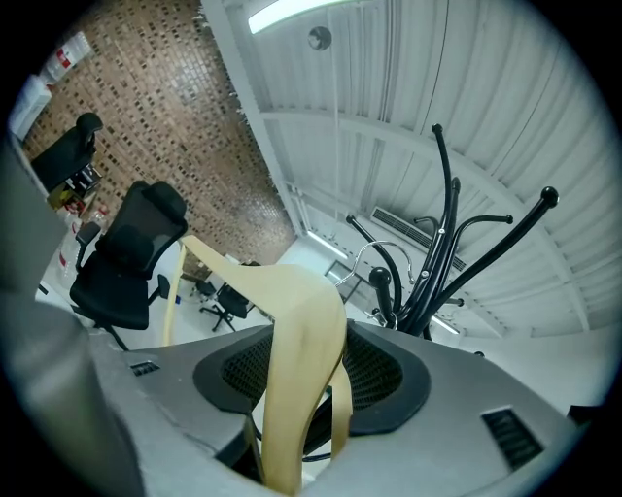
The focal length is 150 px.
foreground pick, the spot at pixel (x=328, y=131) vs the spot at pixel (x=312, y=256)	The spot at pixel (x=328, y=131)
foreground pick, the spot at pixel (x=340, y=154) vs the spot at pixel (x=348, y=202)	The spot at pixel (x=340, y=154)
foreground pick, the spot at pixel (x=279, y=204) vs the spot at pixel (x=196, y=278)	The spot at pixel (x=196, y=278)
the spot at pixel (x=293, y=208) camera distance	5.02 m
the spot at pixel (x=279, y=204) distance from the spot at pixel (x=312, y=256)	2.84 m
